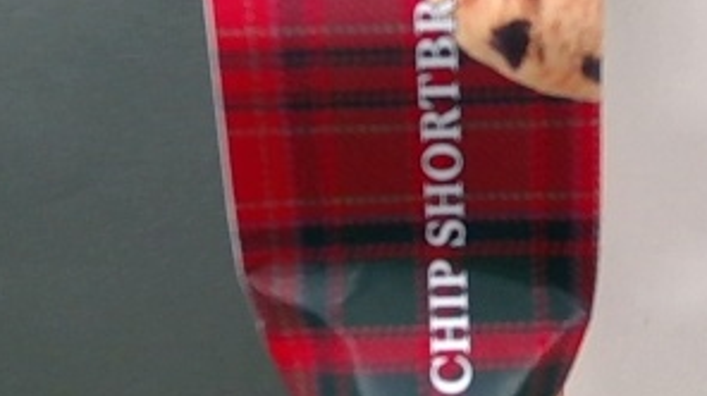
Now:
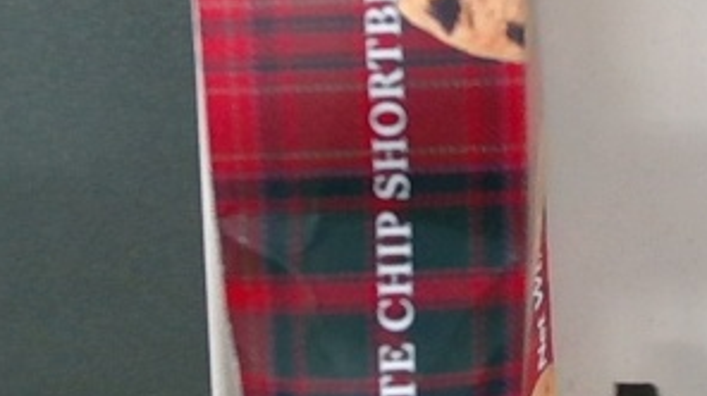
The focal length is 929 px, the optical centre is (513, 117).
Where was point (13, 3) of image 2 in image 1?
out of view
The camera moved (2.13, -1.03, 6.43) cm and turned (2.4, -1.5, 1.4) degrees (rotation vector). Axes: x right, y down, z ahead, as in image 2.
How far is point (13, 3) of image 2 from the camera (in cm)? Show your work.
Match in image 1: out of view, so can't triangulate
Depth by eye: about 19.6 cm
